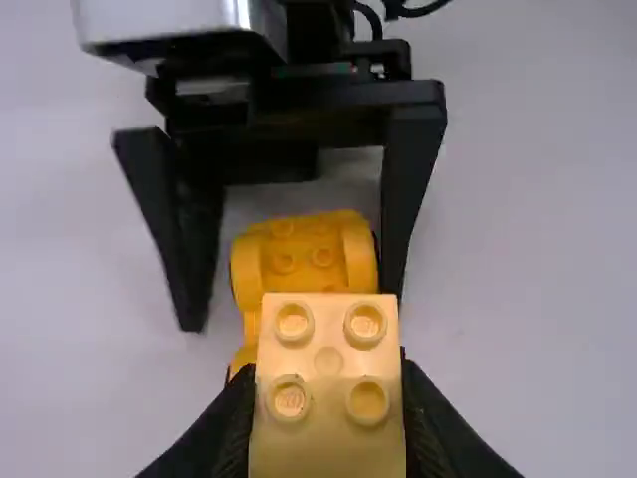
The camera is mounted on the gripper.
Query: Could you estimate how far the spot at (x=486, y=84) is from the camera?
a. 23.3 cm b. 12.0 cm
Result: a. 23.3 cm
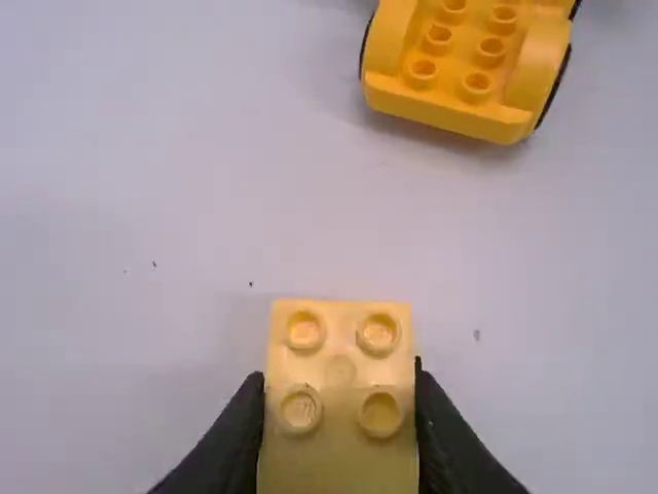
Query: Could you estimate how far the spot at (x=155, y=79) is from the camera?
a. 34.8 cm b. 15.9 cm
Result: b. 15.9 cm
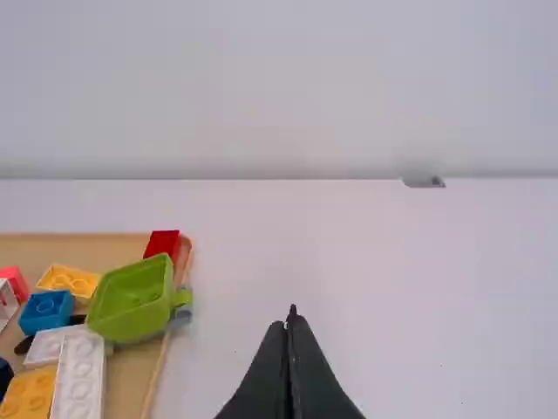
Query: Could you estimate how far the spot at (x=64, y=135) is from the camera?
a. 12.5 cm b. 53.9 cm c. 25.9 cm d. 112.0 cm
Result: b. 53.9 cm
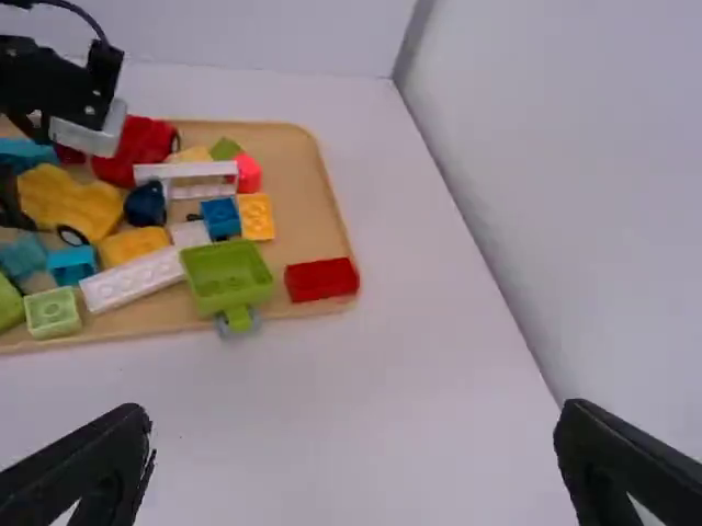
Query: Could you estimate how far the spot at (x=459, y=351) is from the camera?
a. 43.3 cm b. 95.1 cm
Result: a. 43.3 cm
